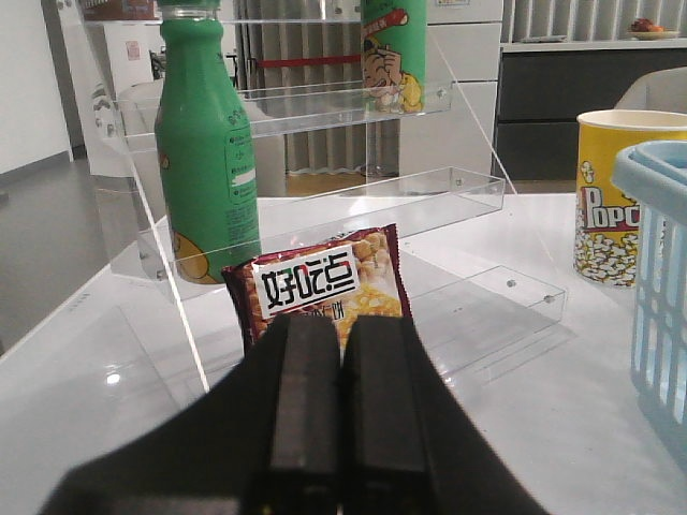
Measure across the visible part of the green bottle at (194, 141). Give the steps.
Physical size ~ 6.5 cm
Endpoints: (155, 146), (251, 134)
Size in the image = sqrt((251 - 155)**2 + (146 - 134)**2) = 97 px
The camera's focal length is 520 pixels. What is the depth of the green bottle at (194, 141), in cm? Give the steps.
Depth = focal length * physical size / size in the image = 520 * 6.5 / 97 = 34.8 cm
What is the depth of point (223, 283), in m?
0.384
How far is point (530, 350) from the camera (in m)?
0.474
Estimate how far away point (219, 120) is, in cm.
34.9
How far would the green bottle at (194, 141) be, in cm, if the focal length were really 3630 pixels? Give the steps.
Depth = focal length * physical size / size in the image = 3630 * 6.5 / 97 = 243.2 cm
